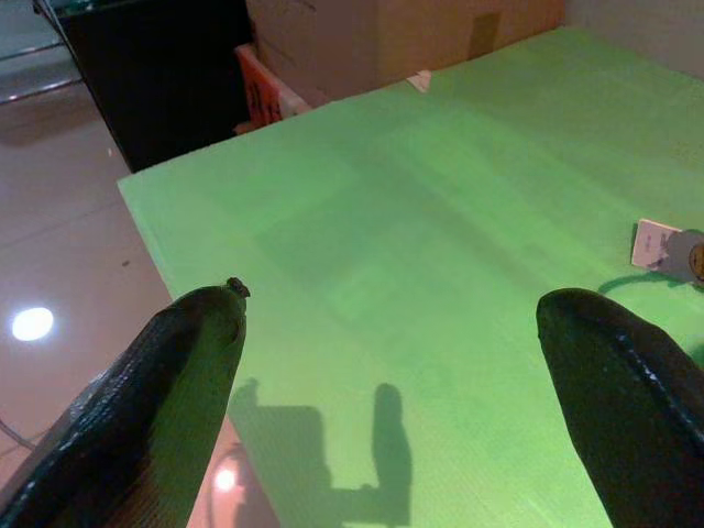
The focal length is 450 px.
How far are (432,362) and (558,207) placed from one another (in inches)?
7.76

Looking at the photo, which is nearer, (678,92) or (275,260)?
(275,260)

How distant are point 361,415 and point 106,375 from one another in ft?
0.724

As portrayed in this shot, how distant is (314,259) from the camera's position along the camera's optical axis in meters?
0.351

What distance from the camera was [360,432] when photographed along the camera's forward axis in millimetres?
264

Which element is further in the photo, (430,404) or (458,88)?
(458,88)

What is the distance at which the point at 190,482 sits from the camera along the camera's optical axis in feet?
0.243

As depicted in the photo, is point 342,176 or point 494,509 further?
point 342,176

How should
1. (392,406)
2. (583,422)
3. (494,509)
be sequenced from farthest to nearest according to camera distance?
(392,406) > (494,509) > (583,422)

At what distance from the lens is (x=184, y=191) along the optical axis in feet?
1.327

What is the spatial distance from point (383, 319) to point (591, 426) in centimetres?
23.8

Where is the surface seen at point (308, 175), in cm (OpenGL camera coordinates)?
(-4.6, 8.4, -41.8)

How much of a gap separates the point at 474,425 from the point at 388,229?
0.555 ft

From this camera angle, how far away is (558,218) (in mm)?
382

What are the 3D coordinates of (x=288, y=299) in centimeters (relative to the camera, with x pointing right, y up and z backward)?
(-5.0, -2.5, -32.6)

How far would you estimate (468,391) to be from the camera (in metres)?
0.280

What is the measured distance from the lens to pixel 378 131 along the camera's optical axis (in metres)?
0.465

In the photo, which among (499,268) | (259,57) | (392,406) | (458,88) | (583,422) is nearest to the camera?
(583,422)

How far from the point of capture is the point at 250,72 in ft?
2.642

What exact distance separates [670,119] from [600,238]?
0.234 meters

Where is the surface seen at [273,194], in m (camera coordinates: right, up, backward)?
(-0.075, 0.064, -0.401)

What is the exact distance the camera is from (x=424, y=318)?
1.035 ft

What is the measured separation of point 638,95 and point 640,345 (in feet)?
1.888
